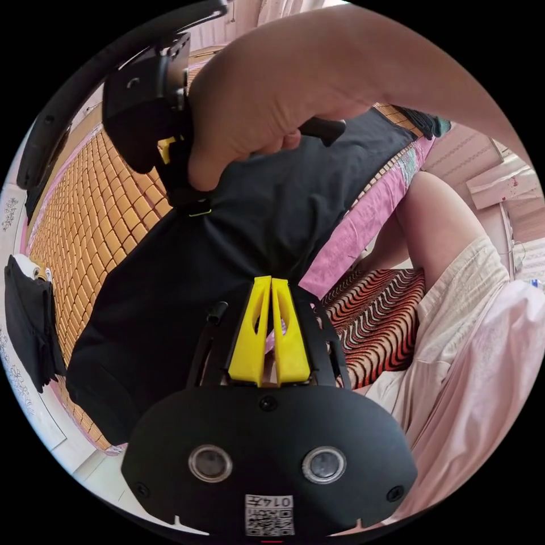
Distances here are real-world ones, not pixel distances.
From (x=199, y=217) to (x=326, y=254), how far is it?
160 millimetres

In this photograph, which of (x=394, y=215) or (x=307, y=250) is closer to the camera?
(x=307, y=250)

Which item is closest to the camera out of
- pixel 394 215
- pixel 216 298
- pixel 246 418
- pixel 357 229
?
pixel 246 418

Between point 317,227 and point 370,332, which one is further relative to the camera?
point 370,332

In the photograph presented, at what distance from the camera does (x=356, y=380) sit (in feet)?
0.595

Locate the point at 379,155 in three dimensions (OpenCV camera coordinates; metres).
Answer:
(0.199, -0.233, 0.209)

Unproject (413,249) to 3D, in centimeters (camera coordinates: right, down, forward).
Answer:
(29.8, -6.1, 26.1)

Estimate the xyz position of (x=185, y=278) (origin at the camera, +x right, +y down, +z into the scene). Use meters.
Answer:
(-0.096, 0.001, 0.156)

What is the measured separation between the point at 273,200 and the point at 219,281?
111 mm

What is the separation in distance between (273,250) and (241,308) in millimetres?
94

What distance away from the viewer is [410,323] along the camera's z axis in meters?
0.193

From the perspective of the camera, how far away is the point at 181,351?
146mm

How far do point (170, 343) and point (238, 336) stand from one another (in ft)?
0.418

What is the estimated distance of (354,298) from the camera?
32.4 centimetres

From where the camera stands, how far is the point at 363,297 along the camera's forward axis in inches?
12.03

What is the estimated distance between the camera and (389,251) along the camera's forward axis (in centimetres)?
39.5

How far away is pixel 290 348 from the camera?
7.2 cm

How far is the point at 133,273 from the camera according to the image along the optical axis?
14.7 centimetres

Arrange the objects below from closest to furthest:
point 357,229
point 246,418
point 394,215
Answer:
point 246,418 → point 357,229 → point 394,215

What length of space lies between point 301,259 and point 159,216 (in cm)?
19.2

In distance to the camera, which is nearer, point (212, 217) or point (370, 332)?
point (212, 217)

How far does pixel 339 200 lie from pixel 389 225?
304 millimetres

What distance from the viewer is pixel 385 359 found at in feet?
0.610
